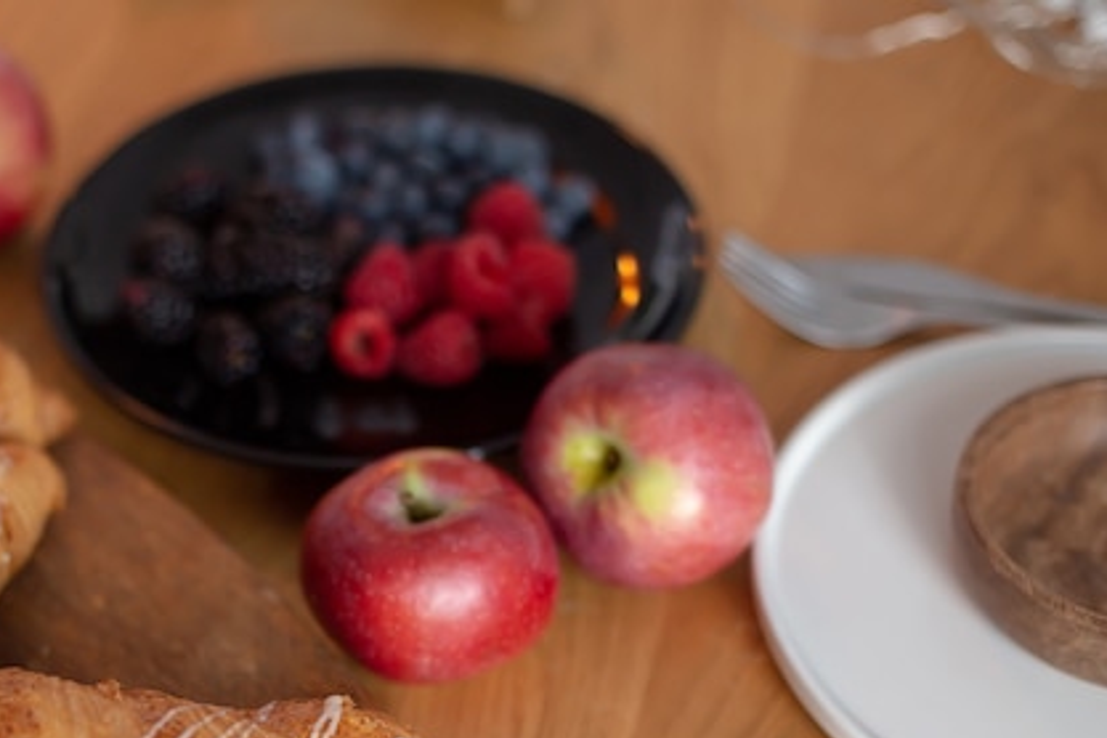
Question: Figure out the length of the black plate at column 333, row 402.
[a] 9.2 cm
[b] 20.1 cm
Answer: [b]

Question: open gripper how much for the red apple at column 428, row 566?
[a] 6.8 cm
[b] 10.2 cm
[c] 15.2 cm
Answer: [a]

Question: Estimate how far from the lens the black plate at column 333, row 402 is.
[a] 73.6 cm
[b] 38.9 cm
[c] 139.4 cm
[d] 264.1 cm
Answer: [a]

